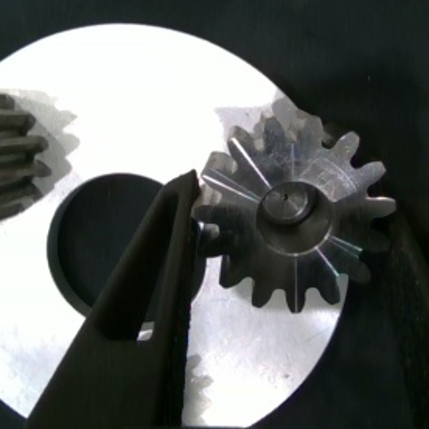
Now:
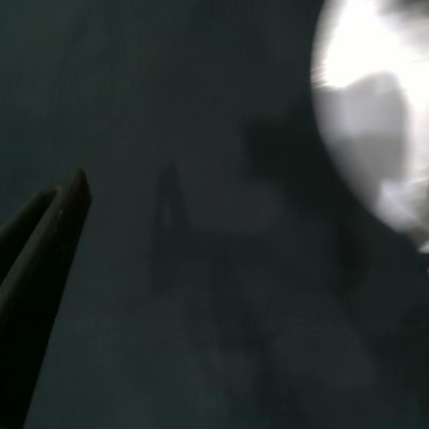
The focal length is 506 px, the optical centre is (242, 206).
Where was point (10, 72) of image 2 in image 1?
out of view
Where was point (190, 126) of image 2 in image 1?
out of view
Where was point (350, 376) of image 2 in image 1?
out of view
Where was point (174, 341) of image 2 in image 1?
out of view
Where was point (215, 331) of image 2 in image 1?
out of view
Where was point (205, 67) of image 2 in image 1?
out of view
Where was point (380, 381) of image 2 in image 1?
out of view
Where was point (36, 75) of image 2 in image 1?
out of view
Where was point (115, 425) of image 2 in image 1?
out of view
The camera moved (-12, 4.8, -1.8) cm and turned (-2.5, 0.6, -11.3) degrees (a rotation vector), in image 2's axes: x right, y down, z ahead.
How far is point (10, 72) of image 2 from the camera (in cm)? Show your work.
In image 1: out of view, so can't triangulate
Depth ≈ 19.6 cm
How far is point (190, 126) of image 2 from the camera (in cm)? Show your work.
In image 1: out of view, so can't triangulate
Depth ≈ 19.6 cm
